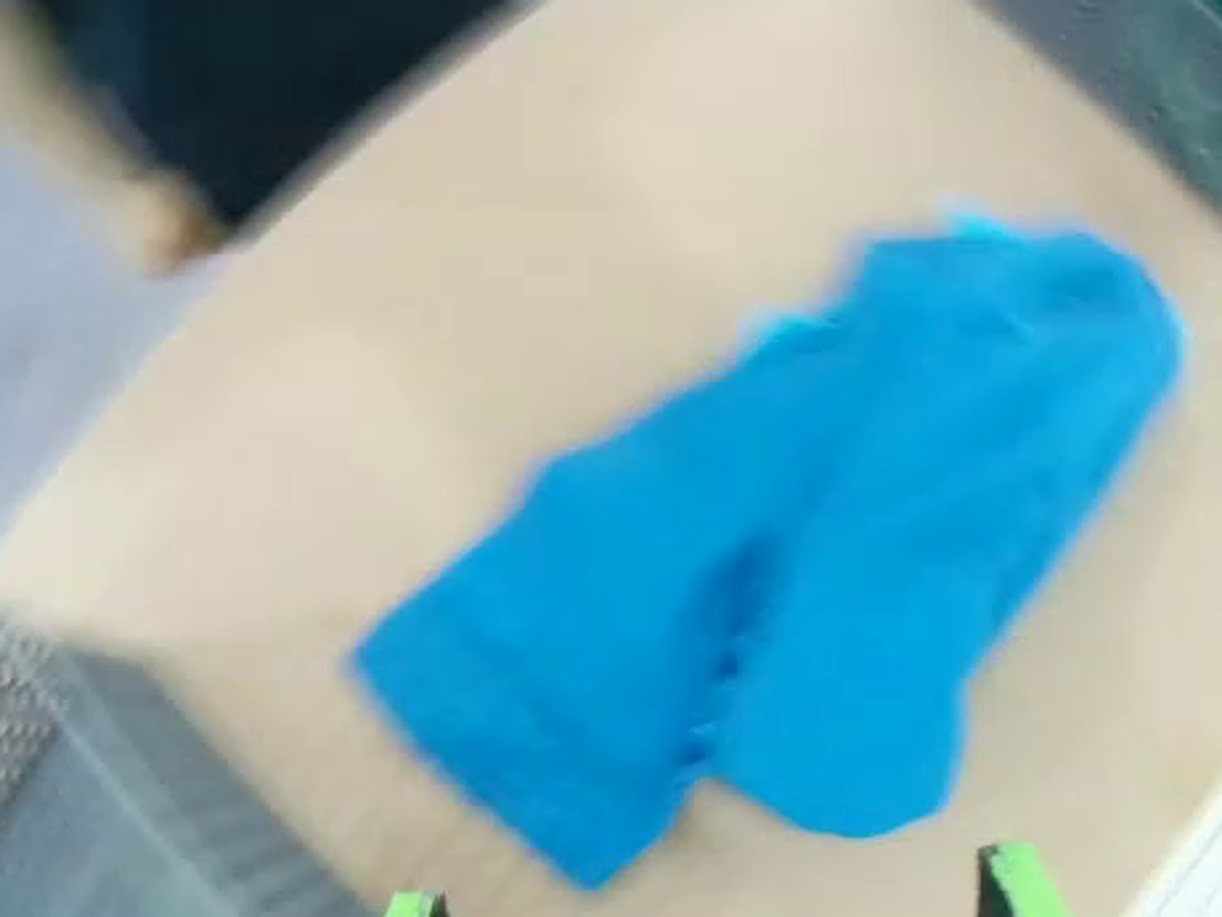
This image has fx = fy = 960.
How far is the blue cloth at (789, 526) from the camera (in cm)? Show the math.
Actual size ≈ 19.9 cm
Edges: (695, 387), (952, 767)
Apparent size = √((952 - 695)² + (767 - 387)²) = 459 px
Depth = focal length · actual size / apparent size = 960 · 19.9 / 459 = 41.6 cm
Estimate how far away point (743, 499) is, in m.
0.40
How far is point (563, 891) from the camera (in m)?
0.43
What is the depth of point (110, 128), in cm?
48.5
